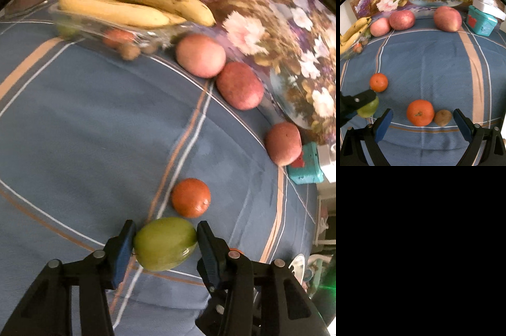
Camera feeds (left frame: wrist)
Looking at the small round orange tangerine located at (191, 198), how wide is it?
Somewhere near 36 mm.

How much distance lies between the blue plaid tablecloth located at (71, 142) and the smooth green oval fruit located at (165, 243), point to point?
Close to 112 mm.

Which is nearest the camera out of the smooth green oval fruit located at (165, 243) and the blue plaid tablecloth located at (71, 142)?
The smooth green oval fruit sits closer.

